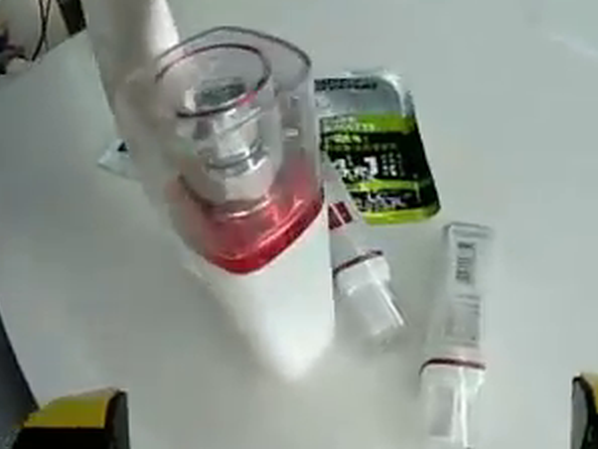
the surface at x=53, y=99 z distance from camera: 38.4 centimeters
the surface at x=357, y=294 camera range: 20.3 centimeters
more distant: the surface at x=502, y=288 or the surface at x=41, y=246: the surface at x=41, y=246
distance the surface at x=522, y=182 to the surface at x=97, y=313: 29.0 centimeters
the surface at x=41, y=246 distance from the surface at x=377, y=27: 36.6 centimeters
